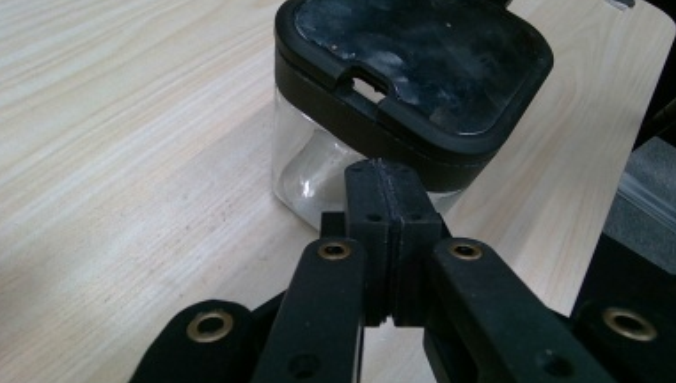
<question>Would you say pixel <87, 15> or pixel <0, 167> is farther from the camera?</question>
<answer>Pixel <87, 15>.</answer>
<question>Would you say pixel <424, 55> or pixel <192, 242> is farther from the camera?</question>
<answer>Pixel <192, 242>.</answer>
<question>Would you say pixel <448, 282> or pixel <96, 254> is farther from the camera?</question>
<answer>Pixel <96, 254>.</answer>
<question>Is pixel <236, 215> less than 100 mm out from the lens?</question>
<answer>Nope.</answer>
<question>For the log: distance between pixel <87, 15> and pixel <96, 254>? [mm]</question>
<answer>147 mm.</answer>
